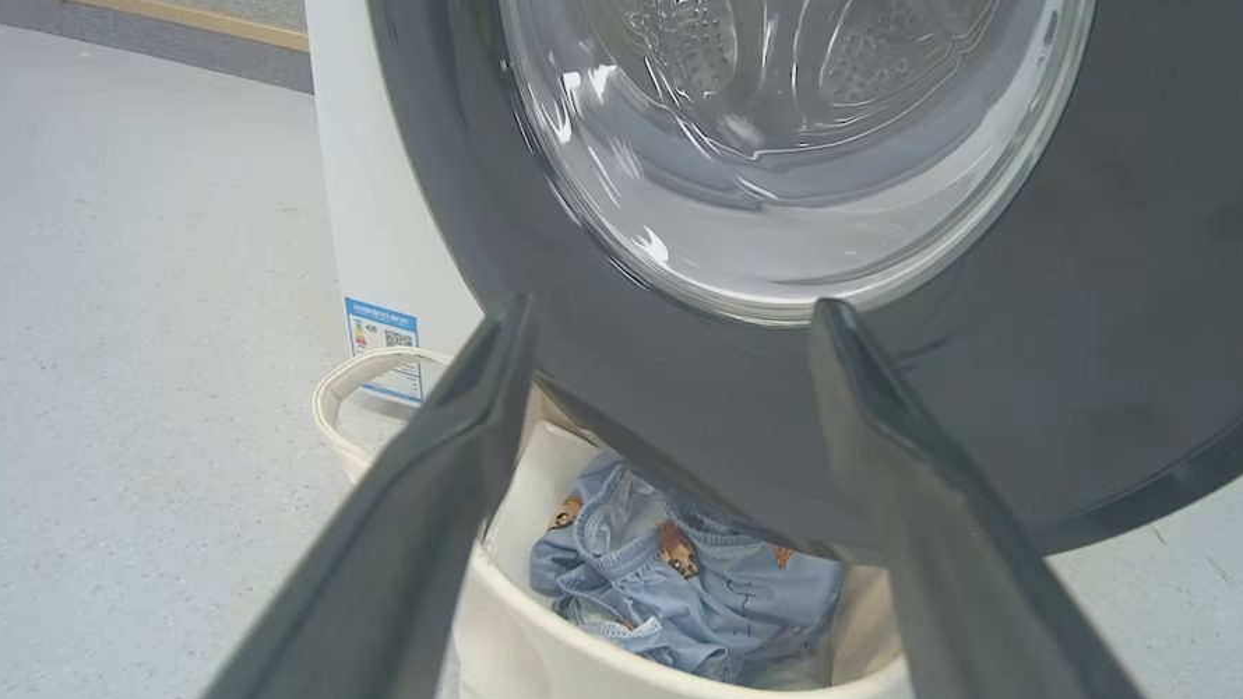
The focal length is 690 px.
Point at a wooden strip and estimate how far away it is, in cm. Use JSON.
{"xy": [212, 24], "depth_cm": 125.3}
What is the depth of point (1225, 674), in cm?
59.5
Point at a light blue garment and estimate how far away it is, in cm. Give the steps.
Location: (733, 622)
Opposite edges: (567, 525), (818, 648)
Apparent size = √((818 − 567)² + (648 − 525)²) = 280 px
Physical size ≈ 17.5 cm
Depth = focal length × physical size ÷ apparent size = 690 × 17.5 ÷ 280 = 43.1 cm
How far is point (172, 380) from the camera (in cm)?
68.1
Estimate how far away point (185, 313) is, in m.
0.76
